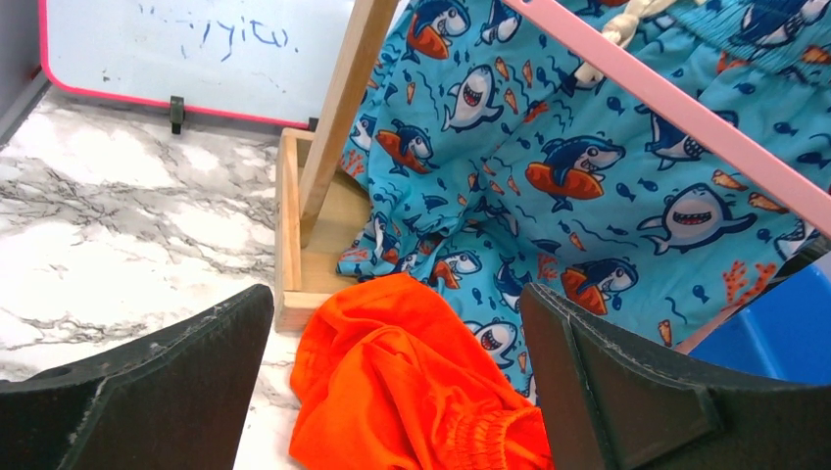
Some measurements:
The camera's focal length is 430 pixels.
- gripper advance to level with the blue cartoon shorts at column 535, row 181: 205 millimetres
- forward fingertip travel left to the elastic waistband at column 771, row 33: 168 millimetres
- sideways offset of the blue cartoon shorts from fingertips: 114 millimetres to the right
